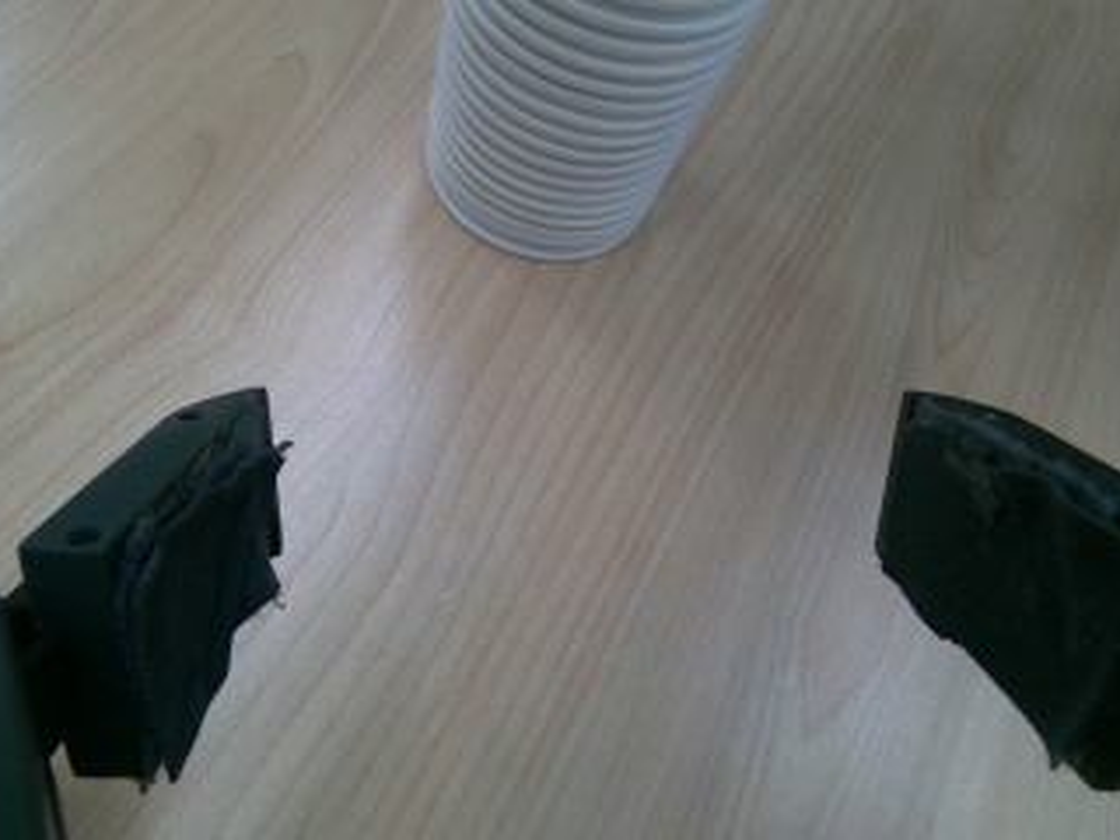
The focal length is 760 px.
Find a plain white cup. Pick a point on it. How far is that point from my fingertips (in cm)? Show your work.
Where the fingertips would meet: at (571, 433), depth ≈ 11.2 cm
Plain white cup: at (579, 78), depth ≈ 16.3 cm
Forward = object depth - fingertip depth = 16.3 - 11.2 = 5.1 cm
Right of the fingertips ≈ 0.6 cm
Down from the fingertips ≈ -7.6 cm
Total distance = √(forward² + right² + down²) = √(5.1² + 0.6² + (-7.6)²) = 9.2 cm
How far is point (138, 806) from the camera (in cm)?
15.6
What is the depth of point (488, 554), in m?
0.19
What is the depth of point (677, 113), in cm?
18.2
